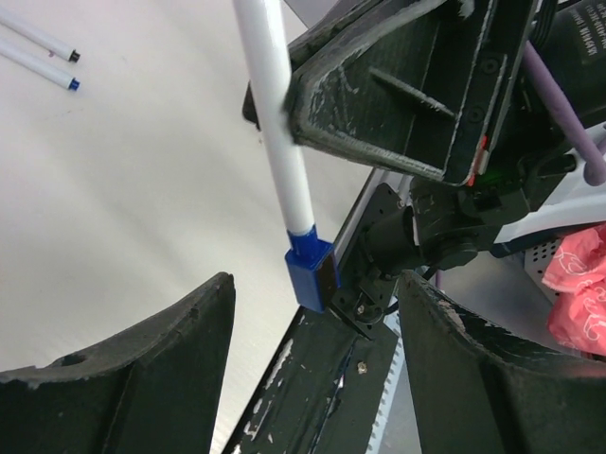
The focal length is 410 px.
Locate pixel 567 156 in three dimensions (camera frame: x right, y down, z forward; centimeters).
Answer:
(17.2, -4.6, 25.6)

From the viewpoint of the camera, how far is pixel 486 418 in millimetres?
69

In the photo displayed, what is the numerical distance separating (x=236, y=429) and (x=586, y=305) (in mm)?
539

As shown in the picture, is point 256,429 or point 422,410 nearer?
point 422,410

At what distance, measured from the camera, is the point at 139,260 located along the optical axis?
294 mm

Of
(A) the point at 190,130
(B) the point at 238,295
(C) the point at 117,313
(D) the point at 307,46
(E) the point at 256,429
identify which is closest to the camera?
(D) the point at 307,46

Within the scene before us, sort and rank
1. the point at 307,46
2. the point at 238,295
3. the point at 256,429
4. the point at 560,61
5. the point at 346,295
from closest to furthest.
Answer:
1. the point at 307,46
2. the point at 560,61
3. the point at 256,429
4. the point at 238,295
5. the point at 346,295

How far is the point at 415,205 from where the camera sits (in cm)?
37.3

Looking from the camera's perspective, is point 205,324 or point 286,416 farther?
point 286,416

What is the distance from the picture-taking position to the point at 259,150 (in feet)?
1.34

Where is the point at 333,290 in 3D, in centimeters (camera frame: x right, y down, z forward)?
(1.1, 2.2, 14.1)

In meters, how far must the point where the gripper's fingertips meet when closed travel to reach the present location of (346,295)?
0.25

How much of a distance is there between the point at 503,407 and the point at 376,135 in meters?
0.09

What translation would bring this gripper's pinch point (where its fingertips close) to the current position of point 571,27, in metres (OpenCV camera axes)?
(0.126, -0.116, 0.042)

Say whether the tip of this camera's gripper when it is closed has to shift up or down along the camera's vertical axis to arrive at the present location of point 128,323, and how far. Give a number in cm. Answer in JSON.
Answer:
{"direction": "down", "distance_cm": 4.5}

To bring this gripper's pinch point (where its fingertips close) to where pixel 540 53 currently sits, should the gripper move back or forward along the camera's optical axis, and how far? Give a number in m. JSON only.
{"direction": "forward", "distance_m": 0.049}

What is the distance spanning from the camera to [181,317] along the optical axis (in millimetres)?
99

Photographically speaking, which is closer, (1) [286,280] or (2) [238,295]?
(2) [238,295]

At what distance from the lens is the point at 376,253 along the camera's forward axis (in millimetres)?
420

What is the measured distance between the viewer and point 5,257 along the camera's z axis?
0.25 m

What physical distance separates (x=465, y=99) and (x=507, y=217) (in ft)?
0.54

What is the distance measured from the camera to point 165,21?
39.4 cm

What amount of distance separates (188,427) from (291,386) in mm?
248

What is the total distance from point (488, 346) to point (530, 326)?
65.5 centimetres

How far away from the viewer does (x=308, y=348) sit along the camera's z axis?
354 millimetres

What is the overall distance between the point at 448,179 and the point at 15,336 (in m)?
0.24

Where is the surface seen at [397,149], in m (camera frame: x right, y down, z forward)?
(0.034, -0.028, 0.146)
